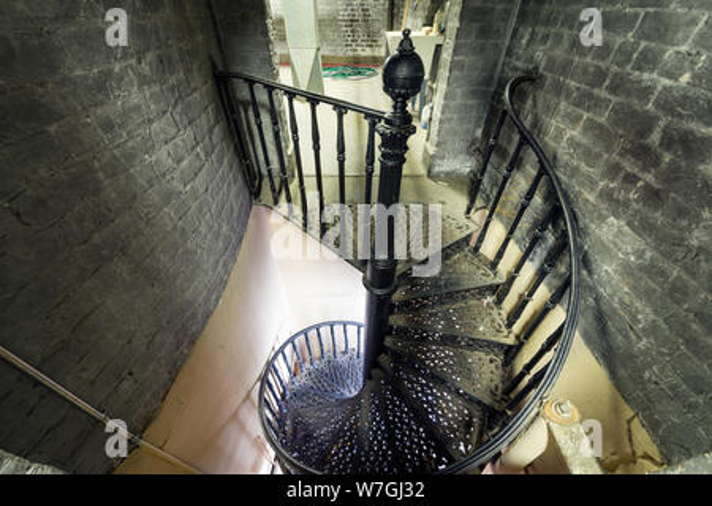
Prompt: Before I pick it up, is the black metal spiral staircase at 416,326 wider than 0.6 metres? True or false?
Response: true

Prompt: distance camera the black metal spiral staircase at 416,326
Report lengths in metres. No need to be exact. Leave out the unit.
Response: 1.8

